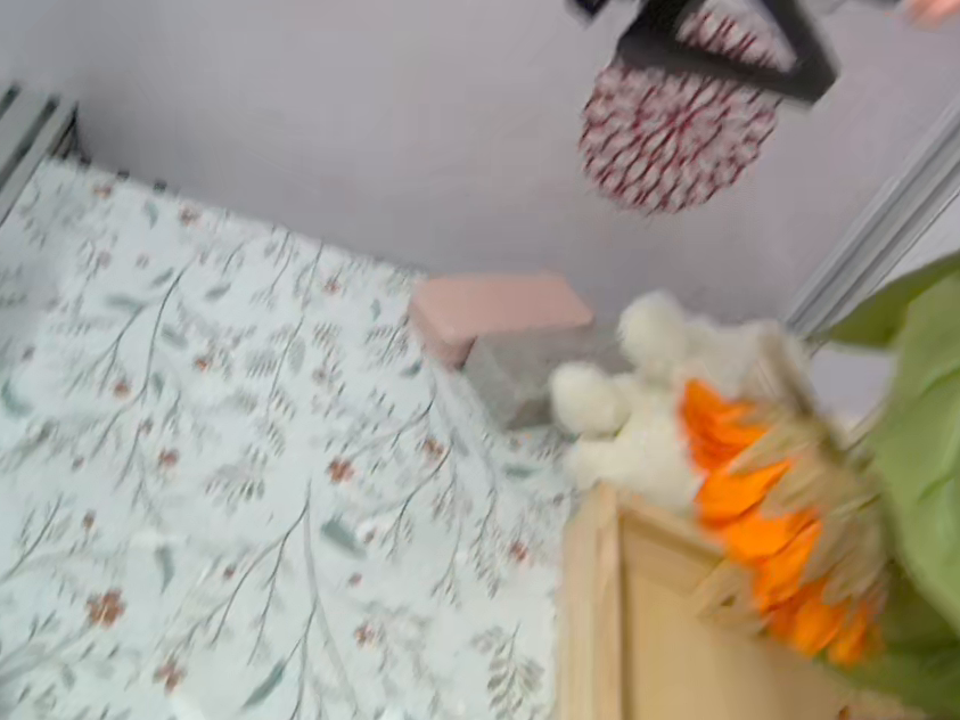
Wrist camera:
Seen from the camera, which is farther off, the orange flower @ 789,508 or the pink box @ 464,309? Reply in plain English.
The pink box is further.
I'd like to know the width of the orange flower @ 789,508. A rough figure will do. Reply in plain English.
The orange flower @ 789,508: about 4 cm.
